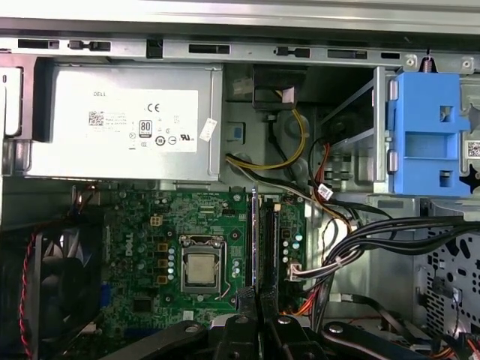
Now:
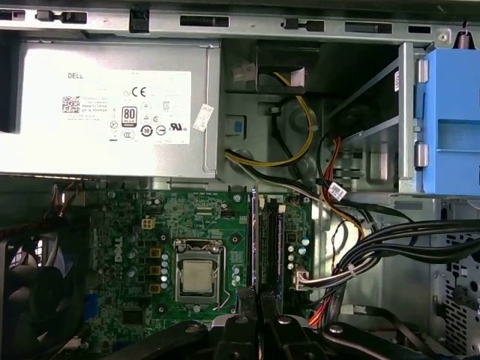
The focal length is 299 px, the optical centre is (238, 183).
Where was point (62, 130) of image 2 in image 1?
[88, 140]
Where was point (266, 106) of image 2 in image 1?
[263, 114]
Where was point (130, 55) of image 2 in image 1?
[146, 76]
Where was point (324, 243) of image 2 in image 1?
[316, 239]
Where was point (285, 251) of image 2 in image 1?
[280, 246]
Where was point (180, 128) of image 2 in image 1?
[188, 138]
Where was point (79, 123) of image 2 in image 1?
[102, 134]
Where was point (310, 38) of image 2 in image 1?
[298, 63]
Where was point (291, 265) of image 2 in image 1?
[286, 258]
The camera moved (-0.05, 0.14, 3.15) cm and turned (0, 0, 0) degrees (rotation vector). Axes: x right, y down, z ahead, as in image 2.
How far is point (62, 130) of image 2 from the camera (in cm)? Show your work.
In image 1: (88, 140)
Lens distortion: small
Corrected for the turn = (88, 140) rotated by (0, 0, 0) degrees = (88, 140)
Parallax in x = 88 - 62 = 26 px
Pixels from centre = 88 - 238 = -150 px
Depth = (focal length × move right - pixels from centre × move ahead) / parallax = (299 × (-0.05) - (-150) × 3.15) / 26 = (-14.95 - (-472.5)) / 26 = 457.55 / 26 = 17.6 cm
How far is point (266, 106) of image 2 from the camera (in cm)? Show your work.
In image 1: (263, 114)
Lens distortion: small
Corrected for the turn = (263, 114) rotated by (0, 0, 0) degrees = (263, 114)
Parallax in y = 114 - 106 = 8 px, too small to triangulate
Depth ≈ 32.5 cm
